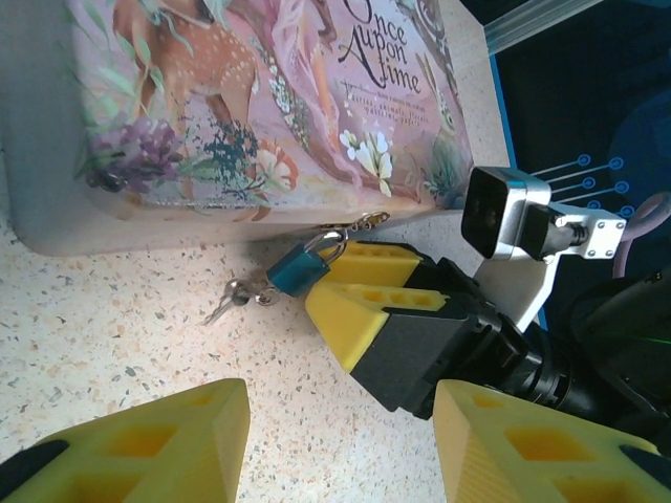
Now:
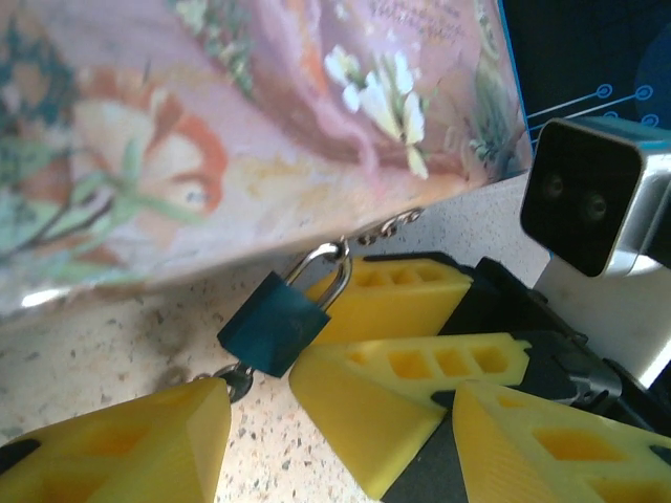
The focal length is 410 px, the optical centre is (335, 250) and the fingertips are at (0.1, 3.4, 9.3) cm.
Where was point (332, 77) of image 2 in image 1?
[342, 143]
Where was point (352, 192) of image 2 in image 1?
[347, 195]
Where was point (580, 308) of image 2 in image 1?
[495, 288]
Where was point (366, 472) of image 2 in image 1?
[342, 353]
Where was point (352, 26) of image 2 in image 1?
[355, 120]
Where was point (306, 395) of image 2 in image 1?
[312, 306]
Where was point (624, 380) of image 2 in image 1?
[504, 323]
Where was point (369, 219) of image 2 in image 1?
[355, 209]
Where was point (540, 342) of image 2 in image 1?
[457, 297]
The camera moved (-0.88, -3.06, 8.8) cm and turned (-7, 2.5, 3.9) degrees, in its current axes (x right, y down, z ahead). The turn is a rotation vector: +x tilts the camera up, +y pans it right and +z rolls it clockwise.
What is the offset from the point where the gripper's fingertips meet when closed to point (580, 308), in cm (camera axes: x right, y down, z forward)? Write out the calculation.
Match in image 1: (495, 288)
Lens distortion: small
Without the rotation = (495, 288) rotated by (7, -2.5, -3.9) degrees = (475, 227)
Disparity in x = 475 - 580 = -105 px
Pixels from centre = 475 - 335 = 140 px
Depth = (focal length × move right - pixels from centre × move ahead) / disparity = (410 × (-0.88) - 140 × 8.8) / (-105) = (-360.8 - 1232) / (-105) = -1592.8 / (-105) = 15.2 cm
Right of the camera = (x - centre x) × depth / focal length = (580 - 335) × 15.2 / 410 = 9.1 cm
Down from the camera = (y - centre y) × depth / focal length = (308 - 250) × 15.2 / 410 = 2.2 cm
From the fingertips = (right, down, depth) - fingertips = (9.1, 2.2, 15.2) - (0.1, 3.4, 9.3) = (9.0, -1.2, 5.9) cm
Between the fingers? no
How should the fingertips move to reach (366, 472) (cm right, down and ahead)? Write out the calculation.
Match in image 1: (342, 353)
Lens distortion: small
Without the rotation = (342, 353) rotated by (7, -2.5, -3.9) degrees = (329, 301)
Disparity in y = 301 - 472 = -171 px
Pixels from centre = 301 - 250 = 51 px
Depth = (focal length × move down - pixels from centre × move ahead) / disparity = (410 × (-3.06) - 51 × 8.8) / (-171) = (-1254.6 - 448.8) / (-171) = -1703.4 / (-171) = 10.0 cm
Right of the camera = (x - centre x) × depth / focal length = (366 - 335) × 10.0 / 410 = 0.8 cm
Down from the camera = (y - centre y) × depth / focal length = (472 - 250) × 10.0 / 410 = 5.4 cm
From the fingertips = (right, down, depth) - fingertips = (0.8, 5.4, 10.0) - (0.1, 3.4, 9.3) = (0.7, 2.0, 0.7) cm
Between the fingers? no
